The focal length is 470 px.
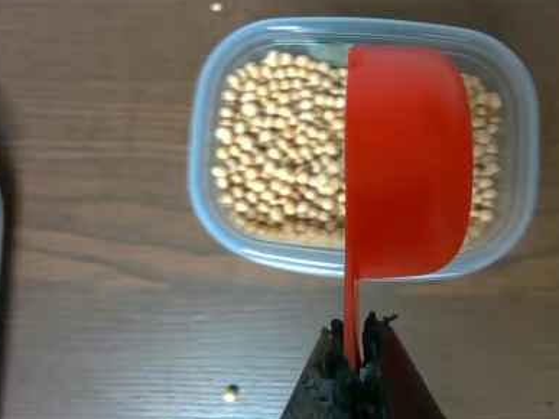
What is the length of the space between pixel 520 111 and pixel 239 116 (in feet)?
0.44

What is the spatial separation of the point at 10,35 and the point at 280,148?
0.21 metres

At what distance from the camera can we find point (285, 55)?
0.767 feet

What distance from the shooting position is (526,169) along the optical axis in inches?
7.80

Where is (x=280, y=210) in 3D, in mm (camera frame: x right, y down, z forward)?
(2, 0, 232)

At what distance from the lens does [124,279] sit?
301 millimetres

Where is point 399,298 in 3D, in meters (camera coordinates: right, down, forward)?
(0.072, 0.053, 0.274)

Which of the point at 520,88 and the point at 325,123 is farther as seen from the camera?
the point at 325,123

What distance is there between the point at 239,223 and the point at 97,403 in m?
0.16

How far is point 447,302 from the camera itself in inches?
10.63

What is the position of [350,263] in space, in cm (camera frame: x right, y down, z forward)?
(1.5, 1.1, 9.7)

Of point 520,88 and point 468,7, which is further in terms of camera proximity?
point 468,7

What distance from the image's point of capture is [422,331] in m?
0.27

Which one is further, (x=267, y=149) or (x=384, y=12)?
(x=384, y=12)

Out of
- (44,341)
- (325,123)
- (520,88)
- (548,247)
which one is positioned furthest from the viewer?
(44,341)

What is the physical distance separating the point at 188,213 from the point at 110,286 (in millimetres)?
65

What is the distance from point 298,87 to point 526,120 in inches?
4.38

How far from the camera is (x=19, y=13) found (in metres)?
0.32

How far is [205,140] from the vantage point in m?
0.22

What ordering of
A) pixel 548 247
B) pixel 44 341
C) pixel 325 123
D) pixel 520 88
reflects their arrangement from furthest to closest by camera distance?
pixel 44 341
pixel 548 247
pixel 325 123
pixel 520 88

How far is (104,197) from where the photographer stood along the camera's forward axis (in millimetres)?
306

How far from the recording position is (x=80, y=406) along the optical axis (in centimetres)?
30.0

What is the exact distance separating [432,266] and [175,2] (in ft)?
0.87
